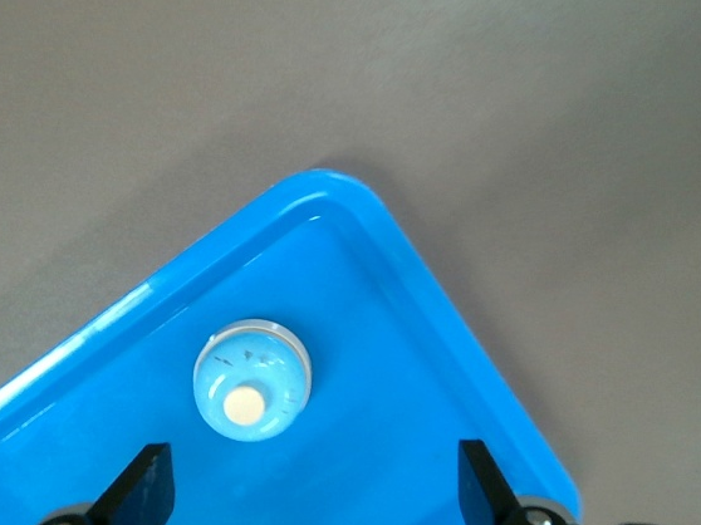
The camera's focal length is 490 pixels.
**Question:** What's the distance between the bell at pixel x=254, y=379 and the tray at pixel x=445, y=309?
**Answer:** 4.0 inches.

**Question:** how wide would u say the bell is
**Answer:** 2.4 inches.

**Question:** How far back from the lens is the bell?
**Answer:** 9.4 inches.

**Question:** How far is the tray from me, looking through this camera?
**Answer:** 9.7 inches.

